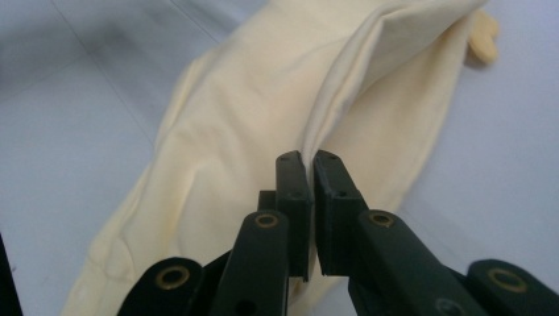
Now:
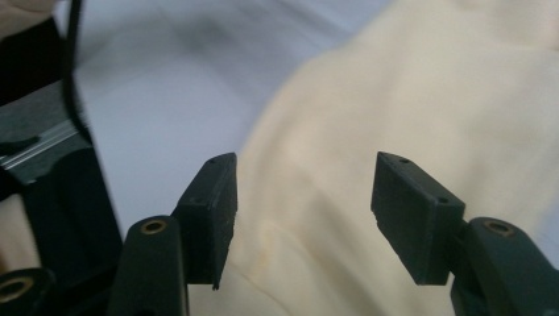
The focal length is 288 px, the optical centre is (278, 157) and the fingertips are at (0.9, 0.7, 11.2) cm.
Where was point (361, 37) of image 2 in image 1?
[245, 26]
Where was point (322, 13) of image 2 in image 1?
[222, 8]
